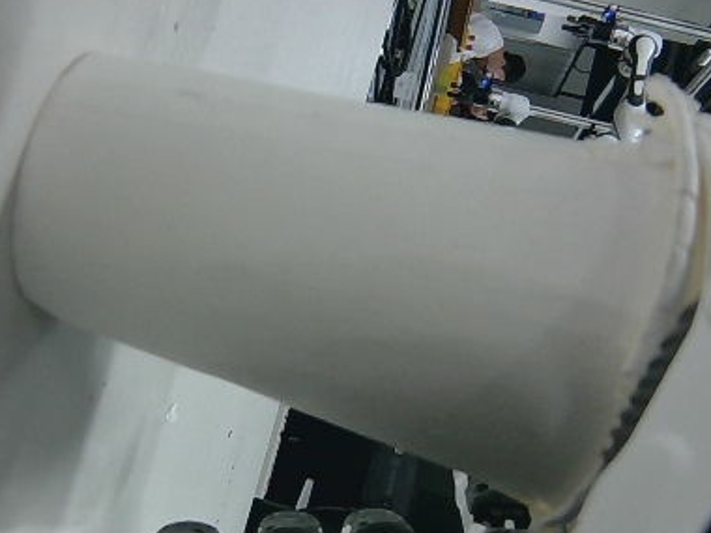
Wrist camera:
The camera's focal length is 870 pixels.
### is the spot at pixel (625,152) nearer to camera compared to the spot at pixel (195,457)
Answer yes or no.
yes

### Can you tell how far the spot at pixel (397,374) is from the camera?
15.8 cm

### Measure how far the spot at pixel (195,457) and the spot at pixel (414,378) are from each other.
23.1 cm

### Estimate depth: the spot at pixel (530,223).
15.1 cm

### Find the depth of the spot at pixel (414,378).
15.8 cm

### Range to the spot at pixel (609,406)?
14.0 cm

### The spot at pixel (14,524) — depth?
20.1 cm

